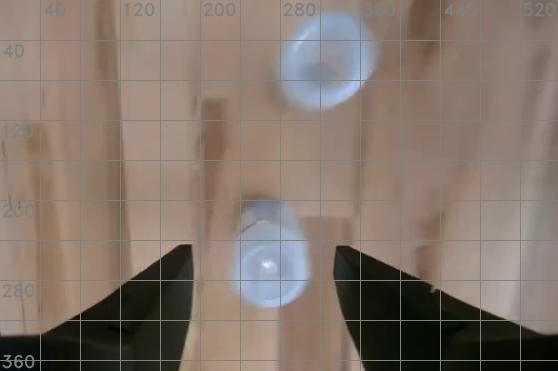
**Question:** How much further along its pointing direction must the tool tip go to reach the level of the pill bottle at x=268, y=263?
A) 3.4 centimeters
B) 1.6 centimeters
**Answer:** A) 3.4 centimeters

